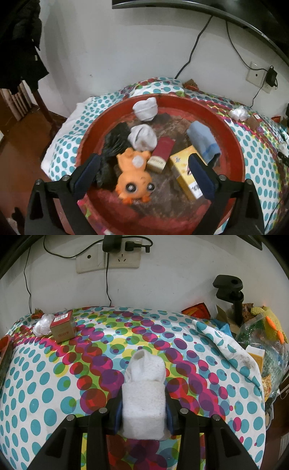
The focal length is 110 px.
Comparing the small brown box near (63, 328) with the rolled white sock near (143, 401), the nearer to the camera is the rolled white sock.
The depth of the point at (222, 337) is 180 mm.
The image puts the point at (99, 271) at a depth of 202 mm.
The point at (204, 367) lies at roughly 165 mm from the camera.
